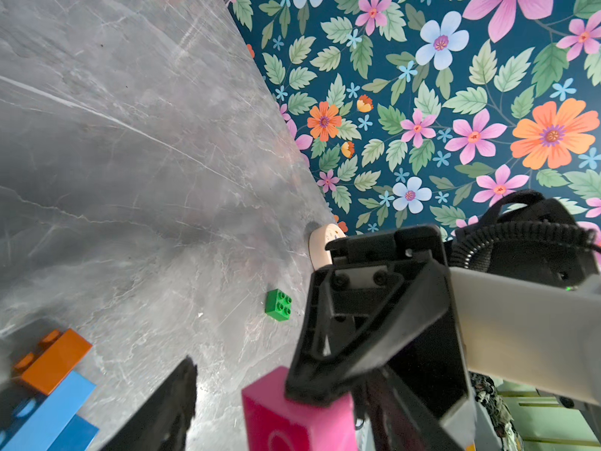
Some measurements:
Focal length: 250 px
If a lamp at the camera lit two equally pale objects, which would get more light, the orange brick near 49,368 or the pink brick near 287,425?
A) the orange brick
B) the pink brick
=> B)
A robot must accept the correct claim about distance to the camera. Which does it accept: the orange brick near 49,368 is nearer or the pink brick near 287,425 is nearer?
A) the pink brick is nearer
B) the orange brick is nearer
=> A)
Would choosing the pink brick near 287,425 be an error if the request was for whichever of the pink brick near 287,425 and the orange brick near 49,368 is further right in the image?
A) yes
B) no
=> B)
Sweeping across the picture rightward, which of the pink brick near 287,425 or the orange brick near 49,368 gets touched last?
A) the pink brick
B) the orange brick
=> A)
